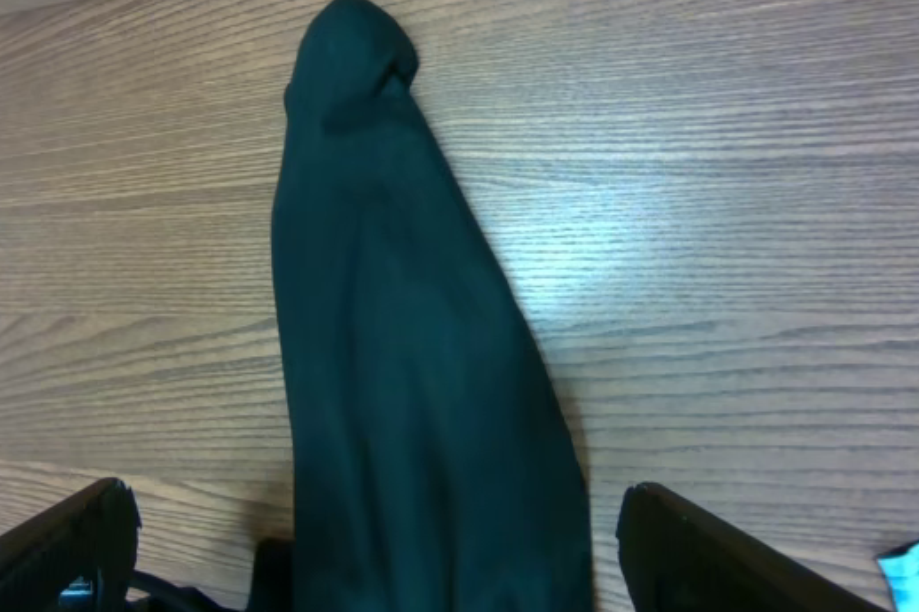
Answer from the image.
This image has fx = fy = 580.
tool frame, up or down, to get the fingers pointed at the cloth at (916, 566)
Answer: Go down.
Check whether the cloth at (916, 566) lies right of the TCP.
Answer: yes
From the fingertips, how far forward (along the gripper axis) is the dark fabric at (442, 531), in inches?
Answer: Close to 7.4 inches.
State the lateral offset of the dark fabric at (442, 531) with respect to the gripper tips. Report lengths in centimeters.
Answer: Approximately 3.9 centimeters to the right.
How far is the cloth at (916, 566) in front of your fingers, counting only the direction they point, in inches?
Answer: Roughly 5.2 inches.
